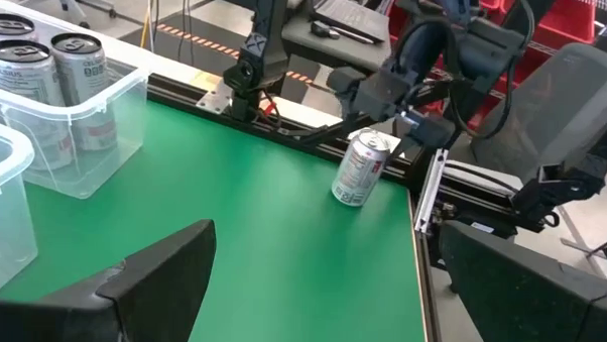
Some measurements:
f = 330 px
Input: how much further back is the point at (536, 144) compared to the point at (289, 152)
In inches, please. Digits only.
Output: 22.8
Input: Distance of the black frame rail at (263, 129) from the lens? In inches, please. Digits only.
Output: 24.9
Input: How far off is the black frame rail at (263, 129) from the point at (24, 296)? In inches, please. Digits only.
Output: 16.8
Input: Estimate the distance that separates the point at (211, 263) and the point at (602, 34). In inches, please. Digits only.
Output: 124.0
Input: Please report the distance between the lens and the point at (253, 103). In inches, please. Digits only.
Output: 24.3
